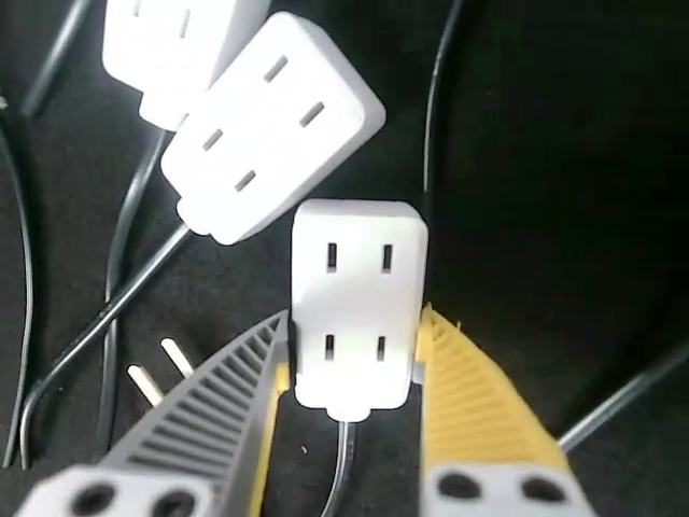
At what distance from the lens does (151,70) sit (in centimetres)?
10.8

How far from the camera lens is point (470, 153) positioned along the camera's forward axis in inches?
4.39

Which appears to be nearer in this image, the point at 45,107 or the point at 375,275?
the point at 375,275

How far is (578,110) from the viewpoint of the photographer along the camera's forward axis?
103mm

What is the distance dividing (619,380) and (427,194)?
0.206ft

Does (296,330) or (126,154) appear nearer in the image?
(296,330)

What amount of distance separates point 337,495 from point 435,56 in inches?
4.82

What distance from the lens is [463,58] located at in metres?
0.11

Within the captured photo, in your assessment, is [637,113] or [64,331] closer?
[637,113]

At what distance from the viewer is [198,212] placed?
0.12 m

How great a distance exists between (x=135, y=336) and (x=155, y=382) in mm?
16

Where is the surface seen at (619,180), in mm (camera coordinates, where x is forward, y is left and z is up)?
(105, -61, 16)

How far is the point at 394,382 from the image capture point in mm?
112

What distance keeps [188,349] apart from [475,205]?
0.300ft

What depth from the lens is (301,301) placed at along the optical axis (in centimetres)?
10.7

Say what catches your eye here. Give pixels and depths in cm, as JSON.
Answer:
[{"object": "loose plug", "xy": [174, 357], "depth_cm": 14.6}, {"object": "socket", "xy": [357, 270], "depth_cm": 10.3}]

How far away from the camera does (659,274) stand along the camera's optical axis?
0.11 m

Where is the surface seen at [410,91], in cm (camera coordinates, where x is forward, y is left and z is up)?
(11.1, -1.7, 3.7)
